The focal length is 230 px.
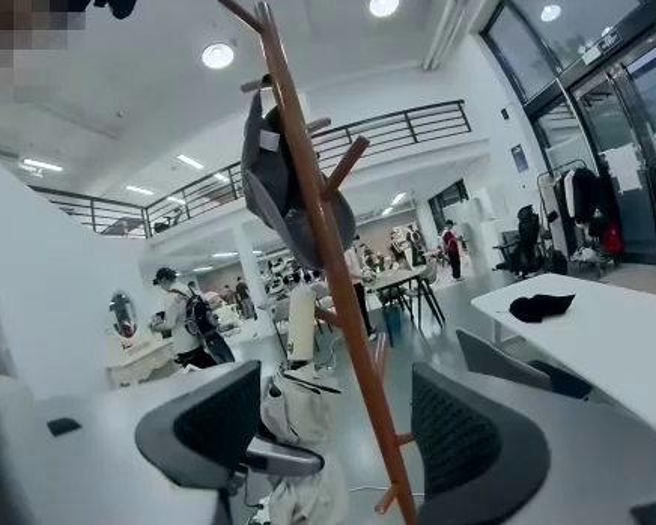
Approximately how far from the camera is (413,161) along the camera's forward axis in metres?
3.761

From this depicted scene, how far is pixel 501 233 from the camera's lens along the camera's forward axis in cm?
343.0

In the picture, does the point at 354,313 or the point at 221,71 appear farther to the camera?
the point at 221,71

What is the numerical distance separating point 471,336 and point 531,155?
150.29 inches

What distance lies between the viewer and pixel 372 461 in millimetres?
1062

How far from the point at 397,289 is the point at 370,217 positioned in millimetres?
2047

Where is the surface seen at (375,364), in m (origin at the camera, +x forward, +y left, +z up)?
(0.287, -0.063, -0.138)

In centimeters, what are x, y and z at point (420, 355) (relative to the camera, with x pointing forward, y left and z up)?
(211.7, -93.2, -96.0)

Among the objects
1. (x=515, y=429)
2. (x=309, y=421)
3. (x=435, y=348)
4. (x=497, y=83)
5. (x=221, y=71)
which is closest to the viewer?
(x=515, y=429)

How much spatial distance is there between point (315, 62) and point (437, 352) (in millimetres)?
5158

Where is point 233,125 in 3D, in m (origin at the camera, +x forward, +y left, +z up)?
(3.840, 1.867, 2.651)

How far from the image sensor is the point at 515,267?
2.428m

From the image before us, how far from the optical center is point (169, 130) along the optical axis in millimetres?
3658

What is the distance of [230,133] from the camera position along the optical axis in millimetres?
3932

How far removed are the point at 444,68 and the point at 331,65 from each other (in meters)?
2.427

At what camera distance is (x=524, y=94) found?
92.33 inches

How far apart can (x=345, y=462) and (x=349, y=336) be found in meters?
1.380

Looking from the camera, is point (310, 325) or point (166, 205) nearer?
point (310, 325)

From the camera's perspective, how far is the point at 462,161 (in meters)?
3.762

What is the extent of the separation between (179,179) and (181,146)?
29.79 inches

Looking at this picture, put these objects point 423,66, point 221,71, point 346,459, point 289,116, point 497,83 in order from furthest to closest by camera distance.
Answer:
point 423,66 → point 221,71 → point 497,83 → point 346,459 → point 289,116

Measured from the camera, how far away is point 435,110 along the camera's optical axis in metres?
3.648

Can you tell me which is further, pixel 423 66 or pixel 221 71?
pixel 423 66
